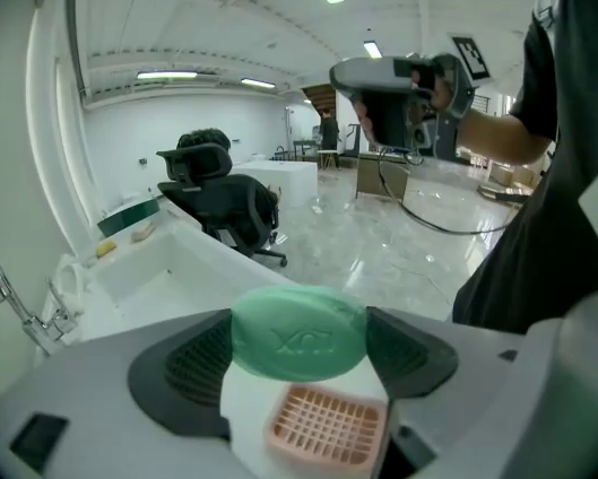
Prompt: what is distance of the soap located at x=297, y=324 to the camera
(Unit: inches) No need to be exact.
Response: 3 inches

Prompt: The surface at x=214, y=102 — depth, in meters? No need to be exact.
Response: 3.54 meters

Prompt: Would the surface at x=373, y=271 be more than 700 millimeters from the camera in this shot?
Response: yes

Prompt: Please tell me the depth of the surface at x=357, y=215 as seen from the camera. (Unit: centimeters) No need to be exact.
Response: 237 centimeters

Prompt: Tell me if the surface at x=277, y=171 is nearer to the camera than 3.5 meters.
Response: yes

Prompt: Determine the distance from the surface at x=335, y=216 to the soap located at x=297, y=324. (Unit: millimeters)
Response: 2391 millimeters

